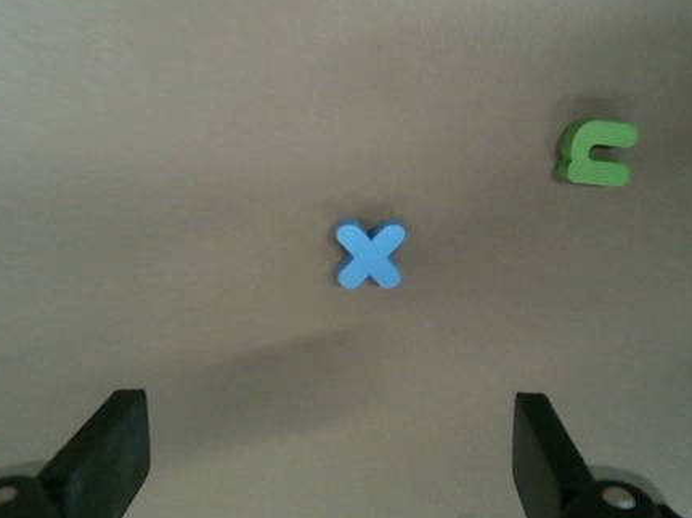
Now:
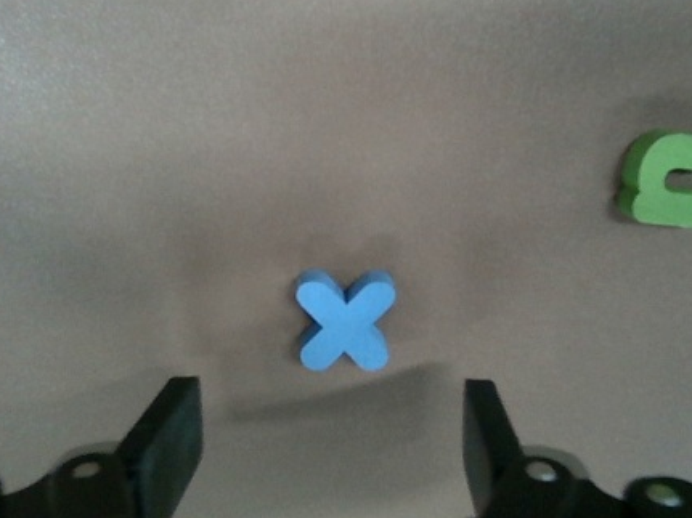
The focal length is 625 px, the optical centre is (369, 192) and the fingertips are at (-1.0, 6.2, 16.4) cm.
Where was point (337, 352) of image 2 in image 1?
[365, 275]
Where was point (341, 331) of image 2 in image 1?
[368, 260]
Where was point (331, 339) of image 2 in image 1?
[360, 266]
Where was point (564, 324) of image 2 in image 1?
[522, 256]
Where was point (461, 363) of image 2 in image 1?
[451, 284]
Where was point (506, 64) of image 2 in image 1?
[480, 74]
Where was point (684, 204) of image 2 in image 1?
[603, 169]
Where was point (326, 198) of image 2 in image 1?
[356, 167]
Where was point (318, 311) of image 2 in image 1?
[351, 246]
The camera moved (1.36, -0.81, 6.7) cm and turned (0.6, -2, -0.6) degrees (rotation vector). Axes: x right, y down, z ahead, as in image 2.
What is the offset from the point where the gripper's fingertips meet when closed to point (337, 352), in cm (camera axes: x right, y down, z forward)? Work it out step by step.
In image 1: (365, 275)
Lens distortion: small
With the camera's turn undone = (365, 275) rotated by (-0.6, 2, 0.6) degrees = (386, 282)
Shift in y = 282 - 352 = -70 px
Pixels from centre = 282 - 192 = 90 px
Depth = (focal length * move down - pixels from centre * move ahead) / shift = (625 * (-0.81) - 90 * 6.7) / (-70) = (-506.25 - 603) / (-70) = -1109.25 / (-70) = 15.8 cm
Right of the camera = (x - centre x) * depth / focal length = (337 - 369) * 15.8 / 625 = -0.8 cm
Down from the camera = (y - centre y) * depth / focal length = (352 - 192) * 15.8 / 625 = 4.0 cm
Offset = (right, down, depth) - fingertips = (-0.8, 4.0, 15.8) - (-1.0, 6.2, 16.4) = (0.2, -2.2, -0.6) cm
Between the fingers? no
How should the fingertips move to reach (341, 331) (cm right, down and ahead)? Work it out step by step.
In image 1: (368, 260)
Lens distortion: small
With the camera's turn undone = (368, 260) rotated by (-0.6, 2, 0.6) degrees = (389, 267)
Shift in y = 267 - 331 = -64 px
Pixels from centre = 267 - 192 = 75 px
Depth = (focal length * move down - pixels from centre * move ahead) / shift = (625 * (-0.81) - 75 * 6.7) / (-64) = (-506.25 - 502.5) / (-64) = -1008.75 / (-64) = 15.8 cm
Right of the camera = (x - centre x) * depth / focal length = (341 - 369) * 15.8 / 625 = -0.7 cm
Down from the camera = (y - centre y) * depth / focal length = (331 - 192) * 15.8 / 625 = 3.5 cm
Offset = (right, down, depth) - fingertips = (-0.7, 3.5, 15.8) - (-1.0, 6.2, 16.4) = (0.3, -2.7, -0.6) cm
Between the fingers? no
